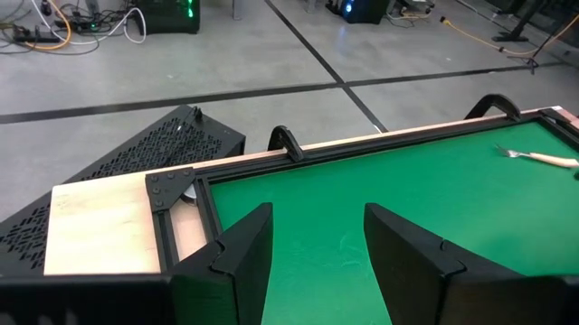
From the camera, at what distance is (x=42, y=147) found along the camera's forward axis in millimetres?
1417

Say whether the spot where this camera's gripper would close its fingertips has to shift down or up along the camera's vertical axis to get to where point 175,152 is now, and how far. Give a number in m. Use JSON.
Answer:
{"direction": "up", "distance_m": 0.055}

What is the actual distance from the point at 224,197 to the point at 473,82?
10.129 ft

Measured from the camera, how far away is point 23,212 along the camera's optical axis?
0.62 m

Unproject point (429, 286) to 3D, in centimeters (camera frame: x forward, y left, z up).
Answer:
(6.5, -3.0, -2.7)

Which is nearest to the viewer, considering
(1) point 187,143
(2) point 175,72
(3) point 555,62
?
(1) point 187,143

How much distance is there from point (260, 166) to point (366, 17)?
10.805 ft

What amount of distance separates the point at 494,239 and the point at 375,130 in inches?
62.32

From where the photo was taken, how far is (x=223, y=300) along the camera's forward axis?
0.05m

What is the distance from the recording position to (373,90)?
2317 millimetres

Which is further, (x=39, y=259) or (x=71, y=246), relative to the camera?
(x=39, y=259)

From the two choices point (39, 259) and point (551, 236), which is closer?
point (551, 236)

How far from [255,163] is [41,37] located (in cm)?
246.3

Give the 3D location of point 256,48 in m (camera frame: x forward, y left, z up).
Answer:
(2.415, 0.299, 0.969)

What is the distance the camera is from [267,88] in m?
2.06

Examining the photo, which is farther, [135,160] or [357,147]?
[135,160]

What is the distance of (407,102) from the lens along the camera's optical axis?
229.9 cm

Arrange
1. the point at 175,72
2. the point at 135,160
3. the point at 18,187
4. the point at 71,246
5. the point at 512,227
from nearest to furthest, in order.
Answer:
the point at 71,246
the point at 512,227
the point at 135,160
the point at 18,187
the point at 175,72

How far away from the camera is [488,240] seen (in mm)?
449

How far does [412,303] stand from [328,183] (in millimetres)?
392

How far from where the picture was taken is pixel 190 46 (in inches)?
88.81

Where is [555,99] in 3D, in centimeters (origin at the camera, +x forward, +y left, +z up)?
(285.9, -259.7, 64.8)

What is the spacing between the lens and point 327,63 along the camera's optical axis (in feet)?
8.14

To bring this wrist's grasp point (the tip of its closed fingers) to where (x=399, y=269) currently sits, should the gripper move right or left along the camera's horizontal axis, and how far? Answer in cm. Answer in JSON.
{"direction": "right", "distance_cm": 1.8}

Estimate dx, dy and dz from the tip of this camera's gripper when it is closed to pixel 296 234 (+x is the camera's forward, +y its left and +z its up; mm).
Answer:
(283, 5, -73)

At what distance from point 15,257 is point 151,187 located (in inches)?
16.90

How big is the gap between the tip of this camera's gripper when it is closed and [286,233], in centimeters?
29.0
